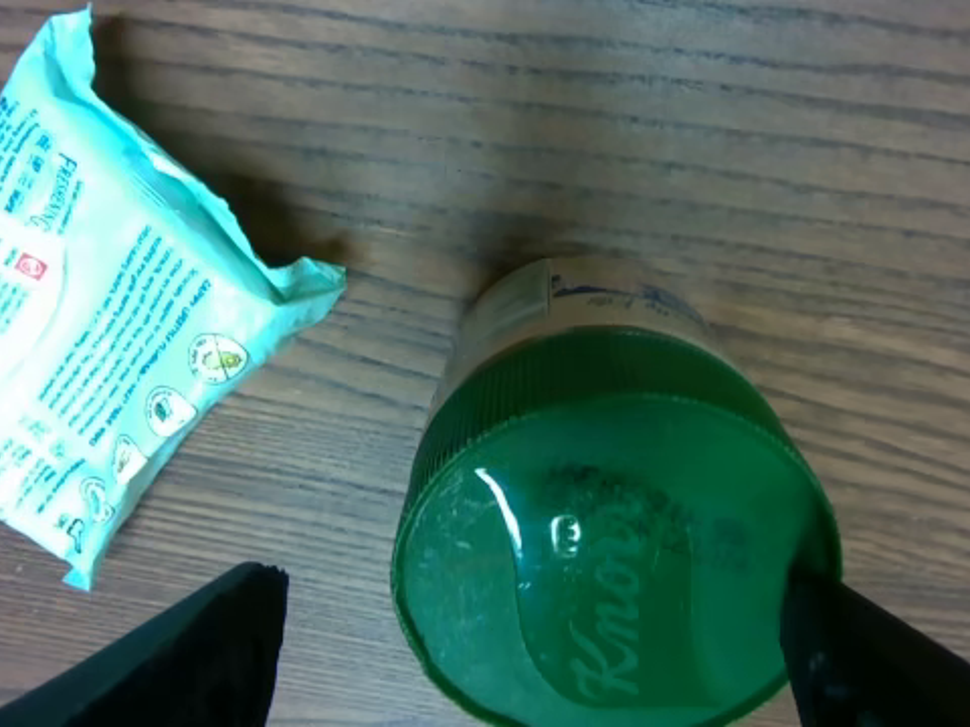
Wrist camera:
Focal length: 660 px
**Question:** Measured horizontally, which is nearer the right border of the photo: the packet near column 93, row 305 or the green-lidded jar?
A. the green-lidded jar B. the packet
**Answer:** A.

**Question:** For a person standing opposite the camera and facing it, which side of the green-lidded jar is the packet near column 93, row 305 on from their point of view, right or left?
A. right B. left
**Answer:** A.

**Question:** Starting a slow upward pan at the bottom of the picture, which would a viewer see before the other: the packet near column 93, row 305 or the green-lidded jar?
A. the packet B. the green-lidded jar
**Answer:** B.

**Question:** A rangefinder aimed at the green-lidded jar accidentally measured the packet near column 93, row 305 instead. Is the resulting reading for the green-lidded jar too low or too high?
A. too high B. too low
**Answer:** A.

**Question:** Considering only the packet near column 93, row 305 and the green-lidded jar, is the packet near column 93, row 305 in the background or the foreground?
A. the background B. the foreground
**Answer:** A.

